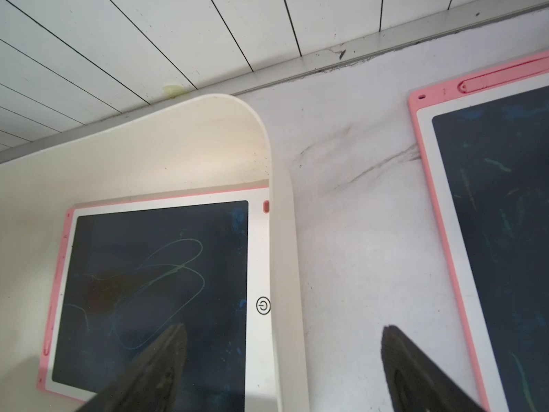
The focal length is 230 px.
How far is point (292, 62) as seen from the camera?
0.786 ft

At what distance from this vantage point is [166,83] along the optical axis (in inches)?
10.83

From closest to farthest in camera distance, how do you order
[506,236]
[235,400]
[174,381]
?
[174,381]
[506,236]
[235,400]

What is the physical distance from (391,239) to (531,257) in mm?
78

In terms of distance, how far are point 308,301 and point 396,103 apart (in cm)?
16.3

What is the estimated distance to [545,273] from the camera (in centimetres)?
13.2

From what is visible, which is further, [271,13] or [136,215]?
[136,215]

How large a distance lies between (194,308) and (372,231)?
157 mm

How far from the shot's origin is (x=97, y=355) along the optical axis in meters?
0.229

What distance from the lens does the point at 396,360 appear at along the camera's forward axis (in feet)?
0.276

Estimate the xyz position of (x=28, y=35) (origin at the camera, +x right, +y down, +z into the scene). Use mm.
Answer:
(-223, -144, 217)

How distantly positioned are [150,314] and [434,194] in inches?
9.95

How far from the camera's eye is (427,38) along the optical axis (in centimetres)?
19.2

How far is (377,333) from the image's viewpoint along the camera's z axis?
16.0 centimetres

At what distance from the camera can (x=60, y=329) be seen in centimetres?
25.4

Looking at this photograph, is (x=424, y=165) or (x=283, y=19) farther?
(x=283, y=19)

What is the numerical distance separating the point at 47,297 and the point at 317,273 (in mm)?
320

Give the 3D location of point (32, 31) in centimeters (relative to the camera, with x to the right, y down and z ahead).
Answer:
(-21.6, -14.5, 21.4)

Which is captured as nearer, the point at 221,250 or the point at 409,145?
the point at 409,145

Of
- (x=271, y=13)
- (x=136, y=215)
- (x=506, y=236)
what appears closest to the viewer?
(x=506, y=236)

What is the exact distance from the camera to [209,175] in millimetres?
225

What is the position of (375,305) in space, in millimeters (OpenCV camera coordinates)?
(73, 67, 163)

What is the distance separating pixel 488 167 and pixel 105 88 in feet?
1.254
